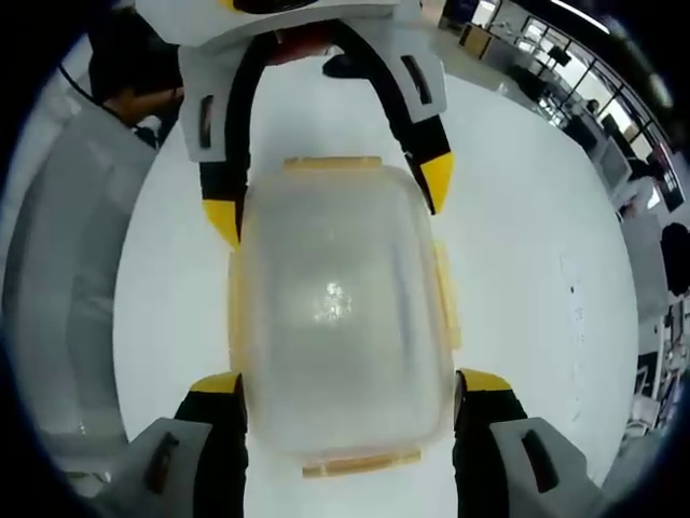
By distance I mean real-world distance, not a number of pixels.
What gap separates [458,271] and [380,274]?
0.098 metres

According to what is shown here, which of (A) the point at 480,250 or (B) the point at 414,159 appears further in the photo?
(A) the point at 480,250

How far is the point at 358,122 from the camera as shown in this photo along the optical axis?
0.246 m

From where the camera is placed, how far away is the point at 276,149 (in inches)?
8.69

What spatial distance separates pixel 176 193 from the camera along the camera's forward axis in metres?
0.195

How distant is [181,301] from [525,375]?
13.81 inches

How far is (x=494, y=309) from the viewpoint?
188 millimetres

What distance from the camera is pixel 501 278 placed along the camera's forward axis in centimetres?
19.9

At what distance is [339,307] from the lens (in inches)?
5.40

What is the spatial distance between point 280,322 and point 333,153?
0.181m

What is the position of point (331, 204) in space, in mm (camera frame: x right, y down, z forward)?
(-11, -41, 151)

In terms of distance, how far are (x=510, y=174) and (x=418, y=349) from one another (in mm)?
296

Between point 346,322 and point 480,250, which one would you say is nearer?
point 346,322

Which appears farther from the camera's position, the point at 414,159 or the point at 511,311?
the point at 511,311

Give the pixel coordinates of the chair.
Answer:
(65, 248)

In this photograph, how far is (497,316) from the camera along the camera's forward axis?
18.6 centimetres

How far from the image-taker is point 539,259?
214 mm

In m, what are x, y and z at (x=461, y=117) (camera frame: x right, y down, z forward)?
(0.189, -0.243, 0.284)
